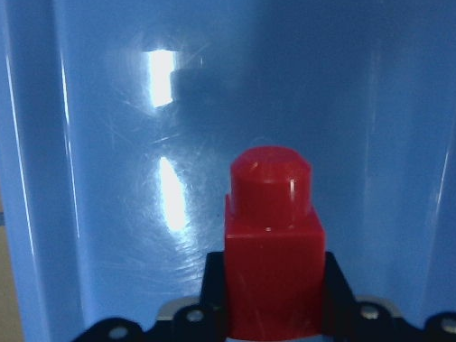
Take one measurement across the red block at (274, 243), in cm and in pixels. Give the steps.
True size ~ 3.0 cm
Endpoints: (225, 243), (324, 243)
Size in pixels = 324 - 225 = 99 px
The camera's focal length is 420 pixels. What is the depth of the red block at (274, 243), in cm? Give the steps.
Distance = focal length * true size / size in pixels = 420 * 3.0 / 99 = 12.7 cm
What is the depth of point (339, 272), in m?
0.138
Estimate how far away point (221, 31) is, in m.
0.202
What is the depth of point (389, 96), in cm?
21.5
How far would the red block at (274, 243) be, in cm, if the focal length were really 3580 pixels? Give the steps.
Distance = focal length * true size / size in pixels = 3580 * 3.0 / 99 = 108.5 cm
